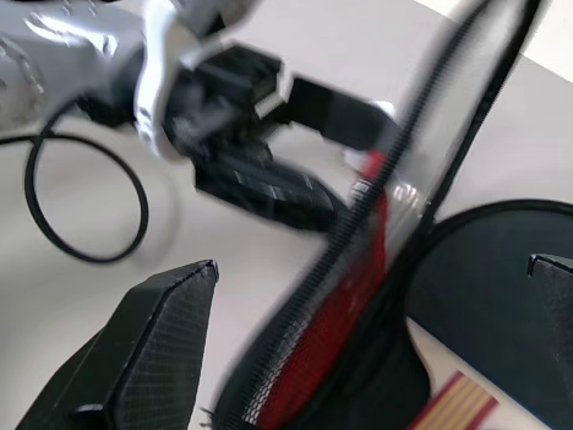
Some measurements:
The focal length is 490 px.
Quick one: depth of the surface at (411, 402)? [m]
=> ~0.248 metres
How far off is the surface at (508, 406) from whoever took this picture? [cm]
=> ~24.5 centimetres
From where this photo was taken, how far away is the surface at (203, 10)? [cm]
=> ~21.1 centimetres
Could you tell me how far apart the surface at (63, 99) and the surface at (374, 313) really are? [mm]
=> ~201 millimetres
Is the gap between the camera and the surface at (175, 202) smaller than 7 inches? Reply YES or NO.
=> NO
